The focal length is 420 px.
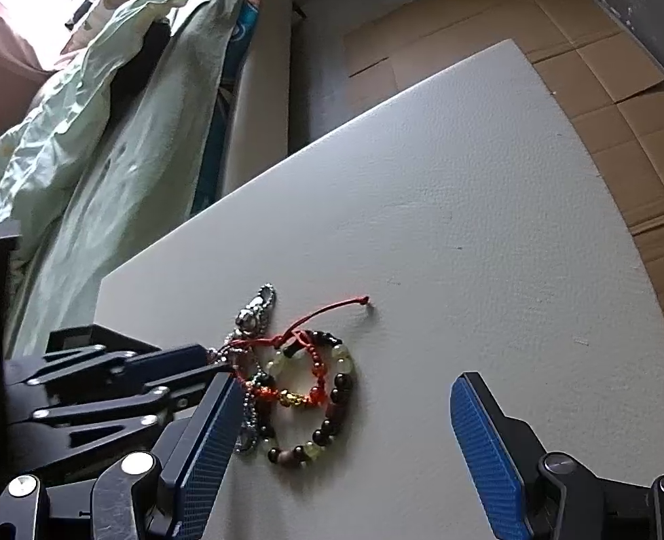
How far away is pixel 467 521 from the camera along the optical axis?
0.424 ft

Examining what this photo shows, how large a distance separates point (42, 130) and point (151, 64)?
2.024 feet

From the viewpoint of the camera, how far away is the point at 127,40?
2.133 ft

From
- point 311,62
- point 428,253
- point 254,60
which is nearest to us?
point 428,253

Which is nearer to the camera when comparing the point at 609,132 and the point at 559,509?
the point at 559,509

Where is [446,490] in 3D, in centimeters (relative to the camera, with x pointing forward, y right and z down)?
(14.0, 4.3, 8.4)

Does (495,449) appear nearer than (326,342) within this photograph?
Yes

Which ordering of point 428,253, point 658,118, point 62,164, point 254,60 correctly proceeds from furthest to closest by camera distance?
1. point 254,60
2. point 62,164
3. point 658,118
4. point 428,253

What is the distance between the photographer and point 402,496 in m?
0.149

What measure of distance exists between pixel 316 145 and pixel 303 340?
13.5 cm

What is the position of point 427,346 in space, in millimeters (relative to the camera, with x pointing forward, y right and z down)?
(170, 40, 32)

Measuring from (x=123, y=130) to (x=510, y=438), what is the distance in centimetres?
73.7

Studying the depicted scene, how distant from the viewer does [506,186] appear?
173mm

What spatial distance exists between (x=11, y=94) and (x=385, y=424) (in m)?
2.312

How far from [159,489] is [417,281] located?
0.463 feet

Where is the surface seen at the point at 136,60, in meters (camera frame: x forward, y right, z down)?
(0.671, -0.377, -0.402)

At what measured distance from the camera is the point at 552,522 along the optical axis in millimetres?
60

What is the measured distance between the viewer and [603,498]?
58 mm

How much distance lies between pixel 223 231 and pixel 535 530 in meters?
0.273

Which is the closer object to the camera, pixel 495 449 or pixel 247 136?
pixel 495 449

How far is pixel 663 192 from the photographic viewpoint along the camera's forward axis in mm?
482

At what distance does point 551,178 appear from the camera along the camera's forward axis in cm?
16.0

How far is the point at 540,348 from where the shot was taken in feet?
0.459
